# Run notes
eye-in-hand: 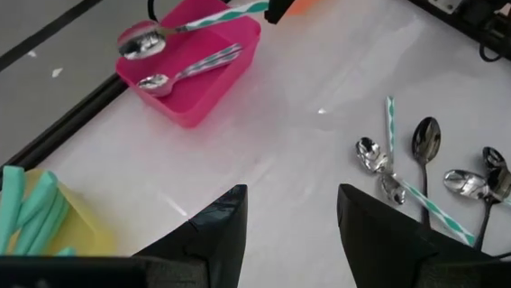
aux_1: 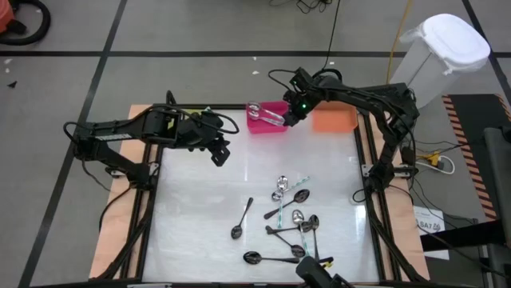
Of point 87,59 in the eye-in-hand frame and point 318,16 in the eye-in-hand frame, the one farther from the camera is point 87,59 in the eye-in-hand frame.
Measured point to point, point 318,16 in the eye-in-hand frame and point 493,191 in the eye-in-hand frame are 40 cm apart.
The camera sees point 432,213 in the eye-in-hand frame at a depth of 40 cm.
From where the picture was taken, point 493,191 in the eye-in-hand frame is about 40 cm away.
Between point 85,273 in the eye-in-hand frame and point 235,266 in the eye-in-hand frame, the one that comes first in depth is point 85,273 in the eye-in-hand frame.
